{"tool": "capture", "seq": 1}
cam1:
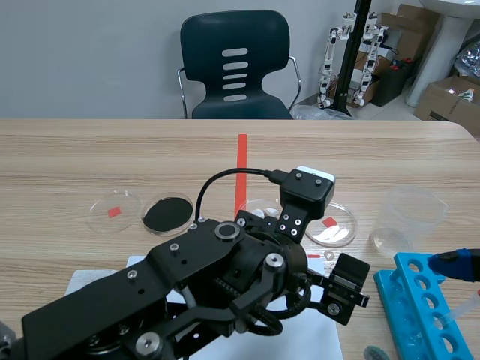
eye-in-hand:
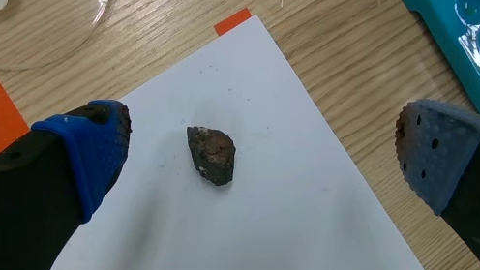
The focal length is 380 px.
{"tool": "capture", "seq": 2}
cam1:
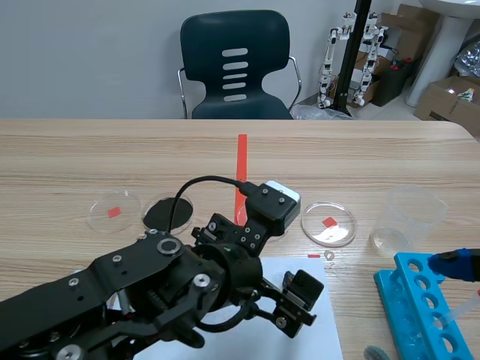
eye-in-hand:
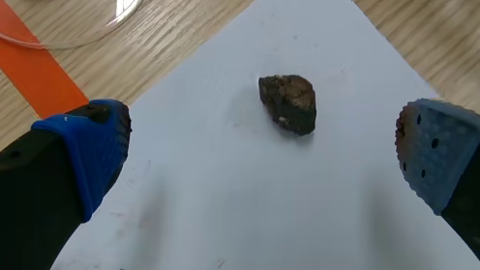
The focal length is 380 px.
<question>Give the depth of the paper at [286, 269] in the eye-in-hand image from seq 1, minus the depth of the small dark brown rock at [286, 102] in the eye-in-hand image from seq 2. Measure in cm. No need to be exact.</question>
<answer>3 cm.</answer>
